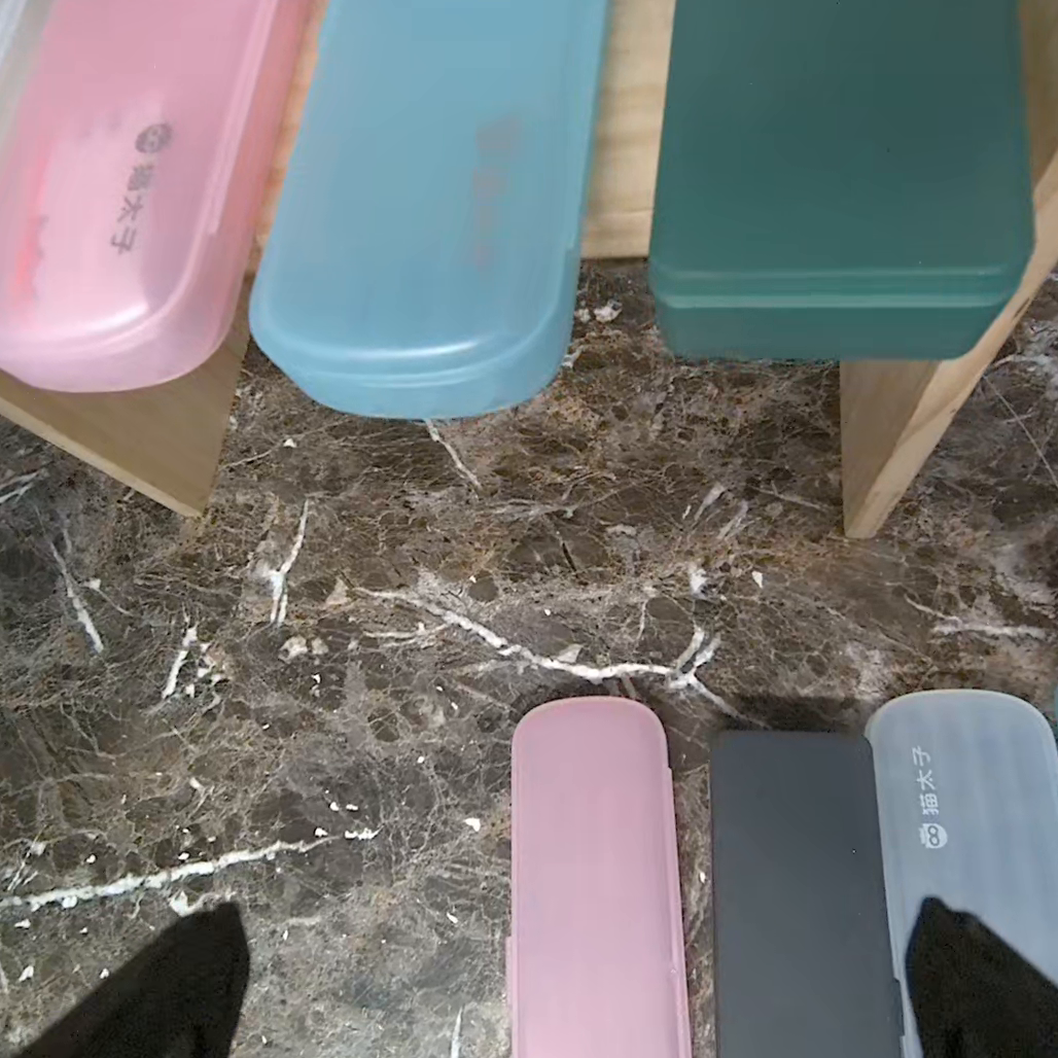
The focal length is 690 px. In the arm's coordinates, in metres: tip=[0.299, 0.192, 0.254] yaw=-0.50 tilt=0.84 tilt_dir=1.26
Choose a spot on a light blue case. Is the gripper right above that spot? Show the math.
Light blue case: pixel (415, 288)
Where the gripper would land: (677, 861)
Gap right in the image ≈ -0.037 m
Gap up in the image ≈ 0.115 m
Image right, in the arm's axes = (cos(yaw), sin(yaw)) = (cos(-0.50), sin(-0.50)) = (0.878, -0.479)
Image up, in the arm's axes = (-sin(yaw), cos(yaw)) = (0.479, 0.878)
Move = gap right × image right + gap up × image up = -0.037 × (0.878, -0.479) + 0.115 × (0.479, 0.878) = (0.023, 0.119) m
Goal = tip + move = (0.299, 0.192) + (0.023, 0.119) = (0.322, 0.311) m
Distance to move = √(0.023² + 0.119²) = 0.121 m
Lined up (within 0.02 m)? 0.121 ≥ 0.02, so no
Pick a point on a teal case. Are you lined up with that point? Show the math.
Teal case: pixel (840, 211)
Where the gripper would land: (677, 861)
Gap right in the image ≈ 0.051 m
Gap up in the image ≈ 0.116 m
Image right, in the arm's axes = (cos(yaw), sin(yaw)) = (cos(-0.50), sin(-0.50)) = (0.878, -0.479)
Image up, in the arm's axes = (-sin(yaw), cos(yaw)) = (0.479, 0.878)
Move = gap right × image right + gap up × image up = 0.051 × (0.878, -0.479) + 0.116 × (0.479, 0.878) = (0.100, 0.077) m
Goal = tip + move = (0.299, 0.192) + (0.100, 0.077) = (0.399, 0.269) m
Distance to move = √(0.100² + 0.077²) = 0.126 m
Lined up (within 0.02 m)? 0.126 ≥ 0.02, so no
